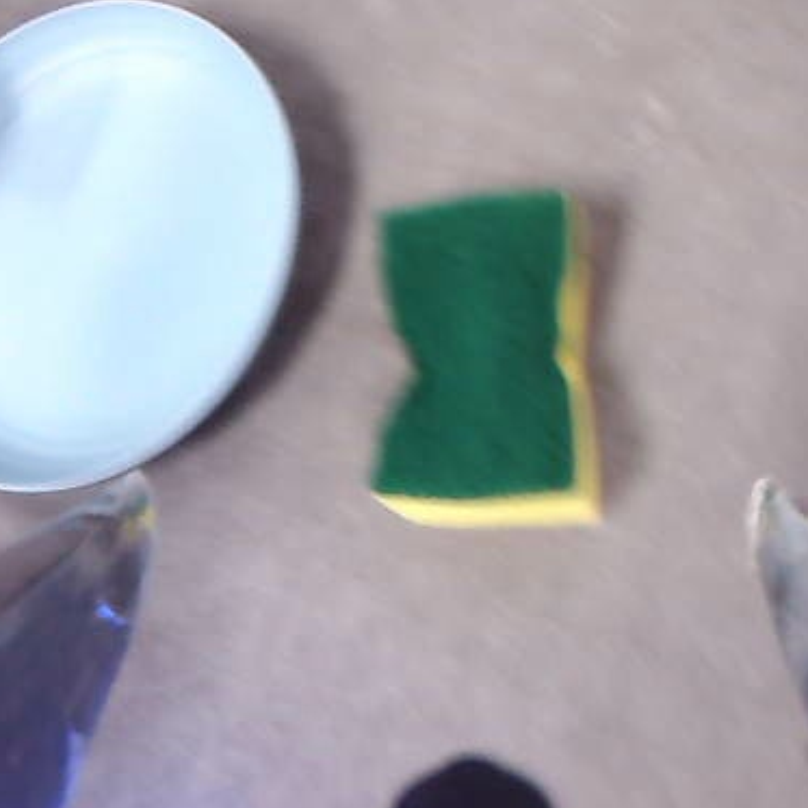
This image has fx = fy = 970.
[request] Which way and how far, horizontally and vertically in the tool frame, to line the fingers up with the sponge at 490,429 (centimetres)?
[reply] 1.1 cm to the right, 6.4 cm down
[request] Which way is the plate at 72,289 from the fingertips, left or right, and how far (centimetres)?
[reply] 15.8 cm to the left
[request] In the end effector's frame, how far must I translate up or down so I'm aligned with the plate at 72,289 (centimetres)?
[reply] 6.3 cm down
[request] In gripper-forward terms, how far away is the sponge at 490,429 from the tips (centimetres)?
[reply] 14.5 cm
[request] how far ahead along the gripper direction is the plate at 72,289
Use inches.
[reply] 10.5 in
